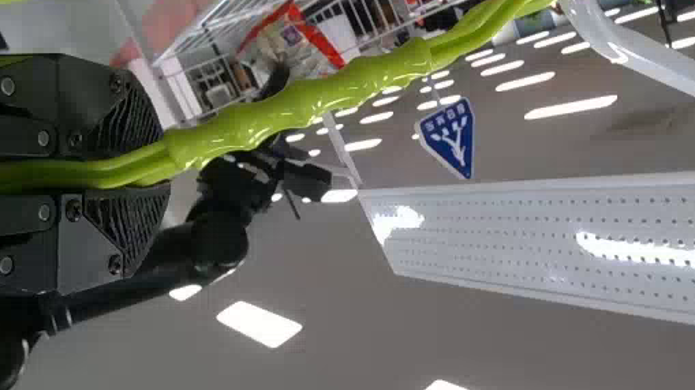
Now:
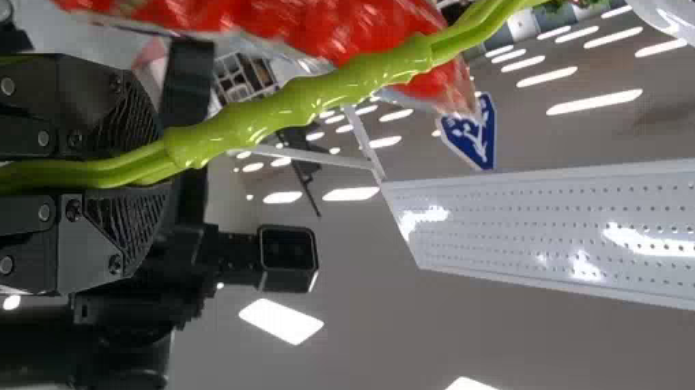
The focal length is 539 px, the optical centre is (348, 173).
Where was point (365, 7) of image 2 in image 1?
moved
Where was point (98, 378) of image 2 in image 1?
moved
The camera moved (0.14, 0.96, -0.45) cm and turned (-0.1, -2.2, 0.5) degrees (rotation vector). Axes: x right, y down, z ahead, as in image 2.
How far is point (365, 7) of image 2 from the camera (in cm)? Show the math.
Same point in image 1: it moved, so can't triangulate
Estimated depth: about 20.6 cm
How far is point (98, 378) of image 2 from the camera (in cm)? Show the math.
Same point in image 1: it moved, so can't triangulate
Estimated depth: about 36.8 cm
